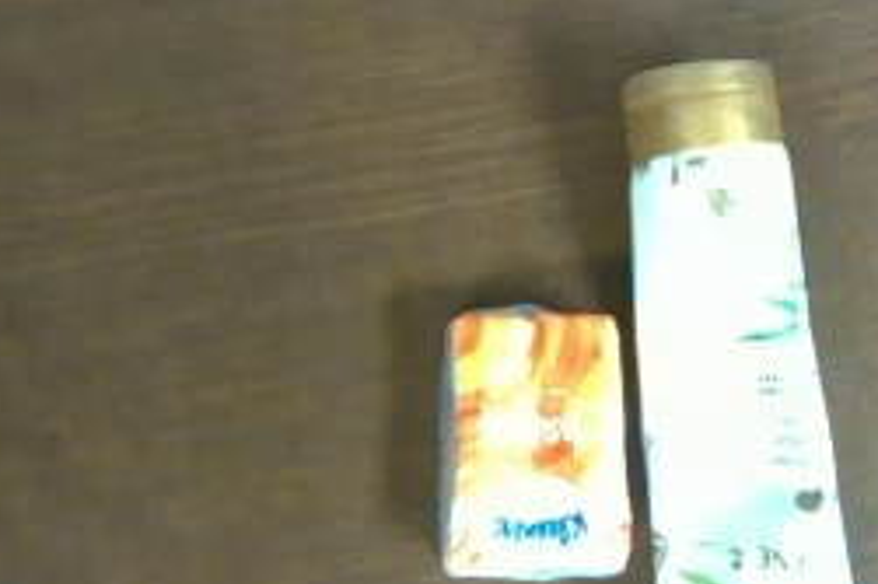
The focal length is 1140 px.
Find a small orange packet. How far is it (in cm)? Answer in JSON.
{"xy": [540, 519], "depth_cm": 33.3}
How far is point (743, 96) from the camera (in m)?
0.345
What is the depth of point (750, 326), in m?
0.329
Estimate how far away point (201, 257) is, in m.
0.376
